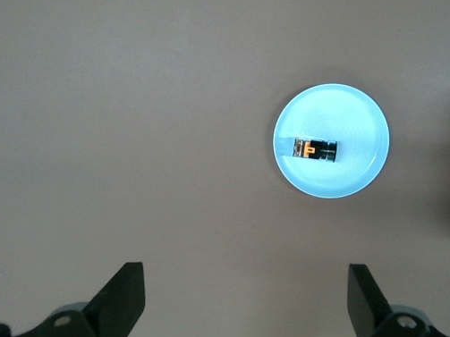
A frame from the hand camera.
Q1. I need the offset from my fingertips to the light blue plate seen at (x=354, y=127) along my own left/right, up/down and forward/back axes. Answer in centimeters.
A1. right by 15.3 cm, up by 6.7 cm, forward by 41.4 cm

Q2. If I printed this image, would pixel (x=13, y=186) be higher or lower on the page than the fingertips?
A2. higher

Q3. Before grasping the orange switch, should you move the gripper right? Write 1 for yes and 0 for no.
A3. 1

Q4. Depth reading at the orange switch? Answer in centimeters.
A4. around 54.2 cm

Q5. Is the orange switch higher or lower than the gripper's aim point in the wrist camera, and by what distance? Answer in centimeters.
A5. up by 3.4 cm

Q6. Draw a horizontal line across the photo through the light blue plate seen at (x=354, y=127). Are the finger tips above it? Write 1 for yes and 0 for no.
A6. 0

